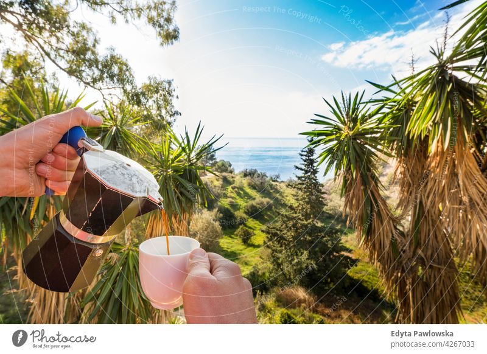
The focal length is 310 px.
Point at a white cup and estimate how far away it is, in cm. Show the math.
Pixel: (165, 269)
Endpoints: (159, 308), (170, 236)
Size in the image = sqrt((170 - 159)**2 + (308 - 236)**2) = 73 px
Physical size ~ 8.7 cm
Distance = focal length * physical size / size in the image = 310 * 8.7 / 73 = 36.9 cm
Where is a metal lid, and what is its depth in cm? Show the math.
Pixel: (122, 174)
Endpoints: (83, 154), (162, 197)
Size in the image = sqrt((162 - 83)**2 + (197 - 154)**2) = 90 px
Physical size ~ 9.8 cm
Distance = focal length * physical size / size in the image = 310 * 9.8 / 90 = 33.8 cm
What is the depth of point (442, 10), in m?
0.54
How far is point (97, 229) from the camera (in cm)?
35.6
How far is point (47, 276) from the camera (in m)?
0.40
